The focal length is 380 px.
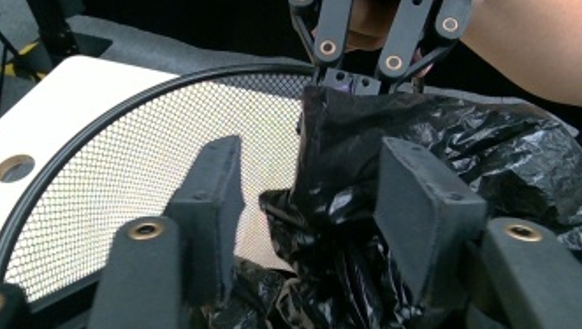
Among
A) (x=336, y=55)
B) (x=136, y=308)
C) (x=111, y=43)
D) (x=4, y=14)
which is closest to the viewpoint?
(x=136, y=308)

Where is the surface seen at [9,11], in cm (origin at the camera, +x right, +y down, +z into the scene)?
(-143.1, -77.8, 185.2)

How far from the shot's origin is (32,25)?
178.2 cm

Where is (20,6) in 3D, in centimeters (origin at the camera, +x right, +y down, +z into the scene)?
(-140.4, -82.0, 188.9)

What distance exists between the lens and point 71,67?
64.4cm

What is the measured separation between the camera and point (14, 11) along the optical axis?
1.855m

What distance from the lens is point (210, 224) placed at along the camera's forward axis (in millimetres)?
75

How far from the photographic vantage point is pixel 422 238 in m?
0.080

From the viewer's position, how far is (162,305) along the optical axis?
0.053 metres

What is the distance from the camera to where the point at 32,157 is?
519mm

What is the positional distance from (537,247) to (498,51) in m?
0.250

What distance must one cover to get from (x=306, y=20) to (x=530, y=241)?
0.111 metres

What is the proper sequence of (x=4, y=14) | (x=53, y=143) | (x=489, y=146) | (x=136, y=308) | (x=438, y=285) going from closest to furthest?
(x=136, y=308)
(x=438, y=285)
(x=489, y=146)
(x=53, y=143)
(x=4, y=14)

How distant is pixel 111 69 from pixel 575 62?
64.3 centimetres

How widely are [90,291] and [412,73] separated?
12.0 centimetres

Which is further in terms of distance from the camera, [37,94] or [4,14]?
[4,14]

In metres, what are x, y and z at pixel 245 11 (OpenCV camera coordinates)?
(-0.166, -0.554, 1.353)

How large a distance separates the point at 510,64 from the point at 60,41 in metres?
1.797

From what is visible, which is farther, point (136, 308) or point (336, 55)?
point (336, 55)

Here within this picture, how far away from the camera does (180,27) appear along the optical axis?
152.7 cm

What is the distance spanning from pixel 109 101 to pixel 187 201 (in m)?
0.599

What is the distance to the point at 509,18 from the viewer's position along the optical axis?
24.7 cm

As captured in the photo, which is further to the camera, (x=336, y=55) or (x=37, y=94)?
(x=37, y=94)
